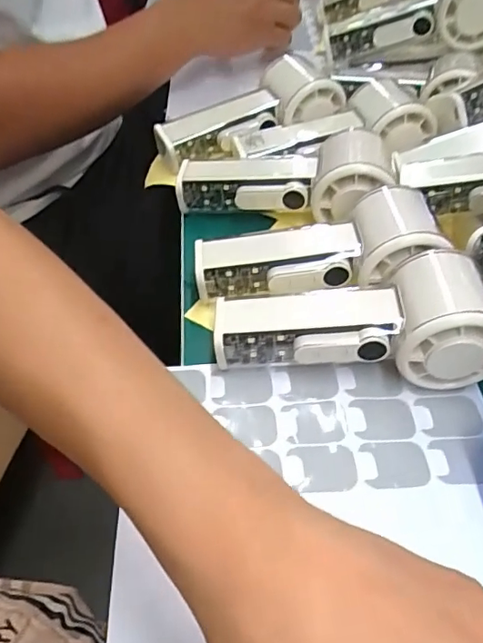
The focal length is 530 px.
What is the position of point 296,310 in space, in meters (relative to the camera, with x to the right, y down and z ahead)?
(0.032, -0.006, 0.304)

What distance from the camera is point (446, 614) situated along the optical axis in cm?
13.5

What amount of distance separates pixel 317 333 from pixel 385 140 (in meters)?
0.199

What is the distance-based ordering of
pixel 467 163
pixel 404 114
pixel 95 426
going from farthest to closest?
pixel 404 114
pixel 467 163
pixel 95 426

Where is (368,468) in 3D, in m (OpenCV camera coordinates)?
(0.063, 0.073, 0.263)

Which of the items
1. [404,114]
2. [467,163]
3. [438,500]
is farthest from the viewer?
[404,114]

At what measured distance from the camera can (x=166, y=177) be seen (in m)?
0.432

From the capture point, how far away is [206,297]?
0.333 meters

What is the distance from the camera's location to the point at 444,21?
0.451 meters

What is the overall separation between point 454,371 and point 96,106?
0.349m

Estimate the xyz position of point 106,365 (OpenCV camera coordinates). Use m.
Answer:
(-0.045, 0.015, 0.180)

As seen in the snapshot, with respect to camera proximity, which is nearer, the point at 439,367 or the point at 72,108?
the point at 439,367

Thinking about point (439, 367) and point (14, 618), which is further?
point (14, 618)

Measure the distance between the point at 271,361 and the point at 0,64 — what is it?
31.6 cm

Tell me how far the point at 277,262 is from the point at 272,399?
0.084 meters

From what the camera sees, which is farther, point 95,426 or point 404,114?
point 404,114

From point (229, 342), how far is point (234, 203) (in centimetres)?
13.4

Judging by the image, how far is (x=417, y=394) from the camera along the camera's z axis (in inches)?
11.48

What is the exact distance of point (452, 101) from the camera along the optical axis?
0.391 m

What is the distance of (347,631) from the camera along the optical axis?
12.7cm

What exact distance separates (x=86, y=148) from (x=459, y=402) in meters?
0.497

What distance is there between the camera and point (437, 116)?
405mm

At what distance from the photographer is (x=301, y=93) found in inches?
16.39
